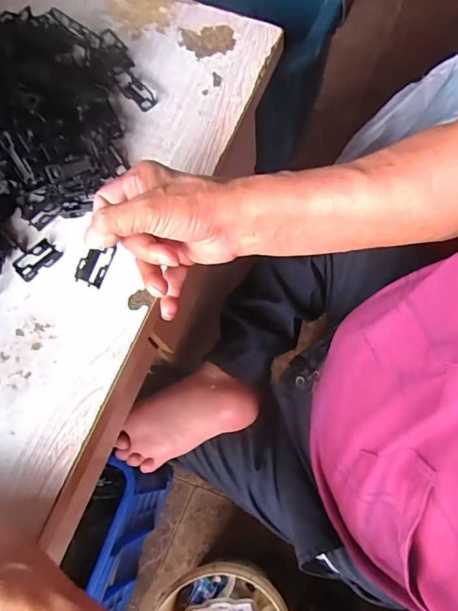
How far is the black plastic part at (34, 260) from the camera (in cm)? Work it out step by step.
Endpoints: (16, 273), (55, 246)
True span ≈ 4.2 cm
Apparent span = √((55 − 16)² + (273 − 246)²) = 47 px
Focal length ≈ 430 px
Depth = focal length × true span / apparent span = 430 × 4.2 / 47 = 38.4 cm
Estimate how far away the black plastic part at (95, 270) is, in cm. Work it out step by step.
Endpoints: (115, 246), (96, 288)
True span ≈ 3.6 cm
Apparent span = √((115 − 96)² + (288 − 246)²) = 46 px
Depth = focal length × true span / apparent span = 430 × 3.6 / 46 = 33.7 cm
